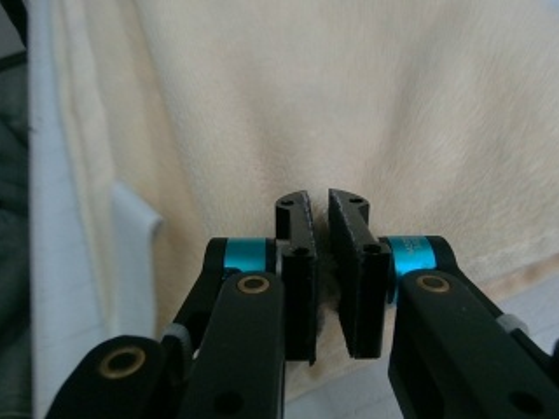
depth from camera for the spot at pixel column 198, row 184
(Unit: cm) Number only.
15.5
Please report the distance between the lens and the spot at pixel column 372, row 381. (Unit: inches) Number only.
4.7
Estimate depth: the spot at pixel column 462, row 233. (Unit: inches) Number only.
4.8
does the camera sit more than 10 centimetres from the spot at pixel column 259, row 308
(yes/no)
No
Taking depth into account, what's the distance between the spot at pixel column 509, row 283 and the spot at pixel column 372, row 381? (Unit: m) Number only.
0.055
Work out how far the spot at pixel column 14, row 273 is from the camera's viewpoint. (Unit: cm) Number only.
24.0
